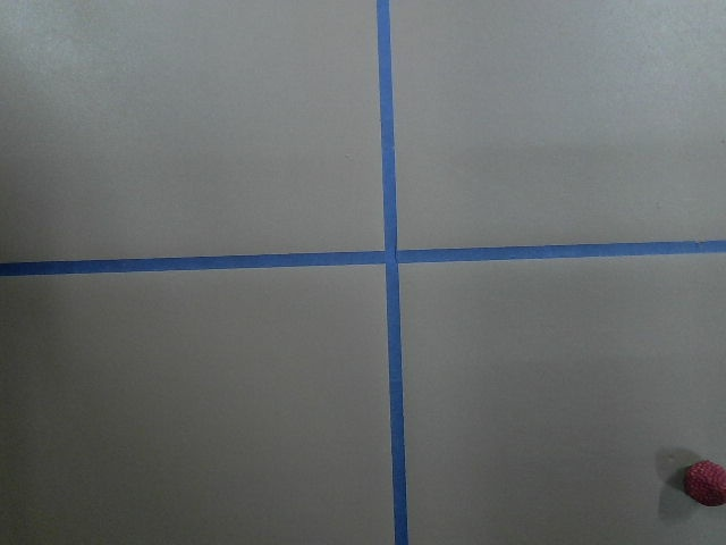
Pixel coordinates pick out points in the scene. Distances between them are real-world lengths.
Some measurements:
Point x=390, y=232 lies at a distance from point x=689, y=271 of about 23.0cm.
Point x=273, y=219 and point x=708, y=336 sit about 34.3cm from each other.
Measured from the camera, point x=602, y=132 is 40.5cm away.
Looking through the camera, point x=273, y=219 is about 40.4cm away.
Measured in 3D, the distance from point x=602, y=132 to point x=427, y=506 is 31.5cm.
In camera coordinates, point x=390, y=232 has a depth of 40.4cm.
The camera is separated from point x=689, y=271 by 40.2cm.
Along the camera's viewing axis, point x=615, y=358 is 40.1cm out.
